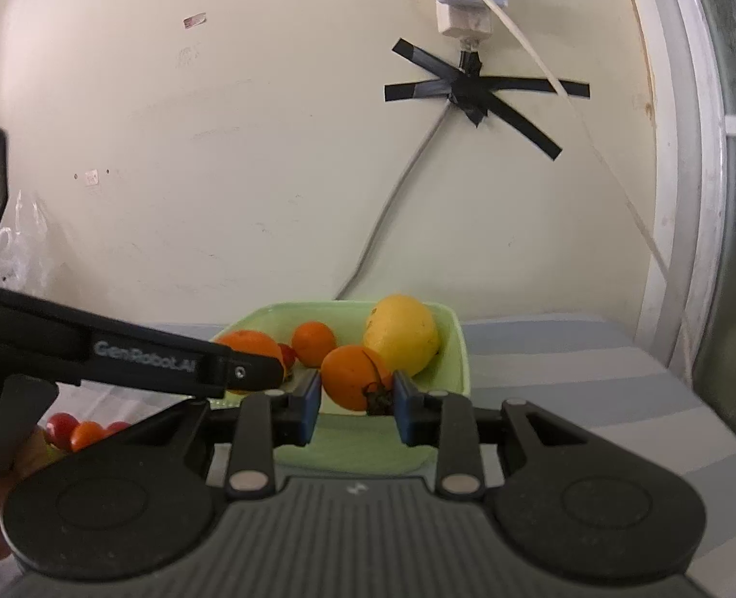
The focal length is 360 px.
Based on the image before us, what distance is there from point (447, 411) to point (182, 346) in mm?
90

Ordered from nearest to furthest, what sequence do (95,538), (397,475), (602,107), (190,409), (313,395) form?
(95,538) → (190,409) → (313,395) → (397,475) → (602,107)

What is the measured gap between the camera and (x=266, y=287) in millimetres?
409

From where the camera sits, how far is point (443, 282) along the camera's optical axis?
0.389 meters

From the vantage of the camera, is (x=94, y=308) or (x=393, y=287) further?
(x=94, y=308)

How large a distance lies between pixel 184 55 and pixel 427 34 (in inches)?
11.12

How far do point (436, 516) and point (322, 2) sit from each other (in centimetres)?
43.2

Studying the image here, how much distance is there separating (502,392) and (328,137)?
29.3 cm

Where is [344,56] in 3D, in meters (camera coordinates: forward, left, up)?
(0.311, 0.022, 0.252)

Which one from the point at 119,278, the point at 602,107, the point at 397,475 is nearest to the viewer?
the point at 397,475

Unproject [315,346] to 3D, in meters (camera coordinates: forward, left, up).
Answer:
(0.287, 0.042, -0.039)

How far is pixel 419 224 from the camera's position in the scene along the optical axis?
0.369 m

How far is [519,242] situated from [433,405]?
319mm

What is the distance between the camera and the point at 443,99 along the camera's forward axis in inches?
12.58

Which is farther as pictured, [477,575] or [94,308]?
[94,308]

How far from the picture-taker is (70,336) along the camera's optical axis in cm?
7.4

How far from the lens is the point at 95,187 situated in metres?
0.379

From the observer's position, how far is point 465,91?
1.005 ft

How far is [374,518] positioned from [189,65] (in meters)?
0.462

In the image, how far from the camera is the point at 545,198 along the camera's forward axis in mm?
345

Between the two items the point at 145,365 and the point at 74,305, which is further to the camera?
the point at 74,305

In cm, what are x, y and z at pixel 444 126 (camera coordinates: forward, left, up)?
(33.0, -7.9, 17.6)

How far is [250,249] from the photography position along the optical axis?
39.4cm
